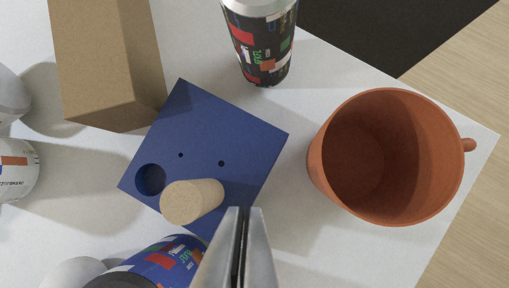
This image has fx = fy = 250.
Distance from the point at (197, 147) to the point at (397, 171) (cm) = 18.2
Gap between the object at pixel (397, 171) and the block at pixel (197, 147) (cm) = 2.1
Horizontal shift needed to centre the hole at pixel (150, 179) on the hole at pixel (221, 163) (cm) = 6.6
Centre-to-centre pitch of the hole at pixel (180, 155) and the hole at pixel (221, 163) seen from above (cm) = 3.8
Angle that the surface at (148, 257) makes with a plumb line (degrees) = 0
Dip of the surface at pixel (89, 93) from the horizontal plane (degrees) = 0
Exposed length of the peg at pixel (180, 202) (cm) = 6.8
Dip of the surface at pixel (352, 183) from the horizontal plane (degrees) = 0
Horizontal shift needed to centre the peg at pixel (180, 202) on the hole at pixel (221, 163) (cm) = 2.8
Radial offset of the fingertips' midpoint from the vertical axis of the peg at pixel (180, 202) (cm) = 4.4
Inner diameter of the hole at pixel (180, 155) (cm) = 0.4
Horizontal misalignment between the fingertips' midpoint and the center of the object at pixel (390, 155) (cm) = 9.0
